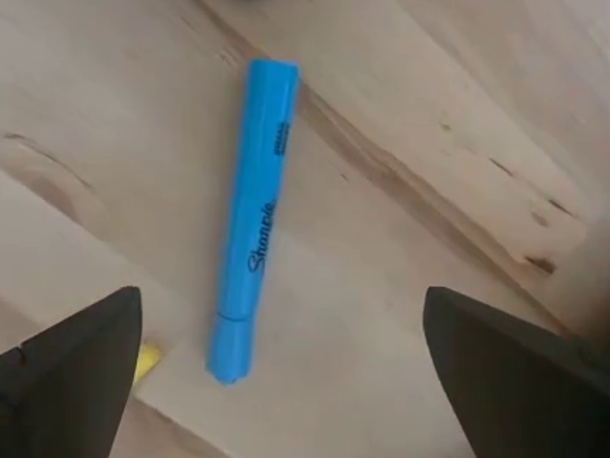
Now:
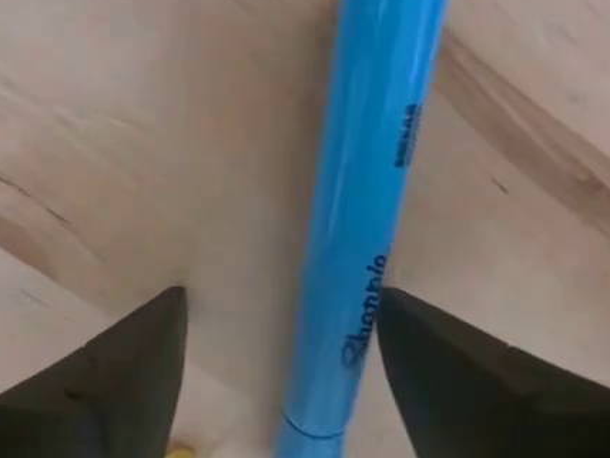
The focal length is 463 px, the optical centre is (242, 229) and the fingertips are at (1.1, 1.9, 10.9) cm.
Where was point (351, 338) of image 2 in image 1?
[253, 253]
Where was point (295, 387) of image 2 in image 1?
[220, 289]
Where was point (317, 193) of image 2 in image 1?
[235, 171]
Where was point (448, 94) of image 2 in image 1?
[314, 127]
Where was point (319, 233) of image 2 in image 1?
[236, 191]
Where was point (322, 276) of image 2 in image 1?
[237, 214]
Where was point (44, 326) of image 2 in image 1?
[72, 255]
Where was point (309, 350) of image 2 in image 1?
[228, 262]
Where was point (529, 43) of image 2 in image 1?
[352, 98]
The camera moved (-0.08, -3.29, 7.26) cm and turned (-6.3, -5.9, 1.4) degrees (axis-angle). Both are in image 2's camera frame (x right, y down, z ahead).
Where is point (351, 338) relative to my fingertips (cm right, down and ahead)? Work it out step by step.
In image 1: (253, 253)
Lens distortion: small
With the camera's turn undone = (253, 253) rotated by (6.3, 5.9, -1.4) degrees = (301, 201)
Shift in y = 201 - 338 = -137 px
Pixels from centre = 201 - 229 = -28 px
Depth = (focal length · move down - pixels from centre · move ahead) / shift = (463 · (-3.29) - (-28) · 7.26) / (-137) = (-1523.27 - (-203.28)) / (-137) = -1319.99 / (-137) = 9.6 cm
Right of the camera = (x - centre x) · depth / focal length = (351 - 242) · 9.6 / 463 = 2.3 cm
Down from the camera = (y - centre y) · depth / focal length = (338 - 229) · 9.6 / 463 = 2.3 cm
Offset = (right, down, depth) - fingertips = (2.3, 2.3, 9.6) - (1.1, 1.9, 10.9) = (1.2, 0.4, -1.3) cm
Between the fingers? yes
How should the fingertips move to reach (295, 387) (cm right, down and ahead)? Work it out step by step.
In image 1: (220, 289)
Lens distortion: small
With the camera's turn undone = (220, 289) rotated by (6.3, 5.9, -1.4) degrees = (269, 238)
Shift in y = 238 - 387 = -149 px
Pixels from centre = 238 - 229 = 9 px
Depth = (focal length · move down - pixels from centre · move ahead) / shift = (463 · (-3.29) - 9 · 7.26) / (-149) = (-1523.27 - 65.34) / (-149) = -1588.61 / (-149) = 10.7 cm
Right of the camera = (x - centre x) · depth / focal length = (295 - 242) · 10.7 / 463 = 1.2 cm
Down from the camera = (y - centre y) · depth / focal length = (387 - 229) · 10.7 / 463 = 3.7 cm
Offset = (right, down, depth) - fingertips = (1.2, 3.7, 10.7) - (1.1, 1.9, 10.9) = (0.1, 1.8, -0.2) cm
Between the fingers? maybe
